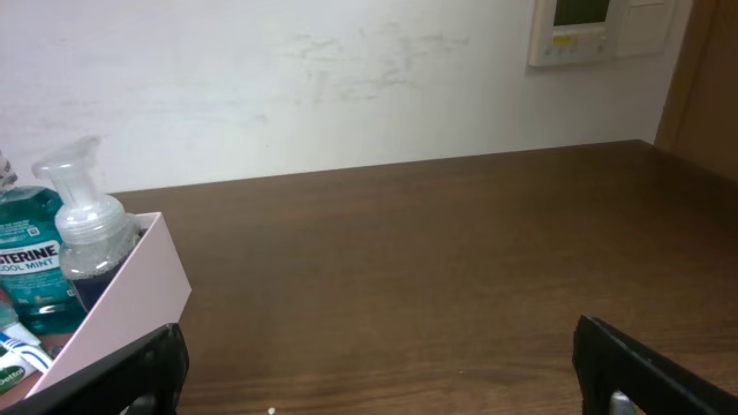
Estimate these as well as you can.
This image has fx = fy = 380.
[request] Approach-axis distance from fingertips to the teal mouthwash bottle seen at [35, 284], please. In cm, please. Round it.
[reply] 18 cm
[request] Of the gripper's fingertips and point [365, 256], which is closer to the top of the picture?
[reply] Point [365, 256]
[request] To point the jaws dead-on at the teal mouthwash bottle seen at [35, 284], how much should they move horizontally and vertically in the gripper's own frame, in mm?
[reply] Left 273 mm, down 113 mm
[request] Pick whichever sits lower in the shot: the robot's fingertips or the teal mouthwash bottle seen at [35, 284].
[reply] The robot's fingertips
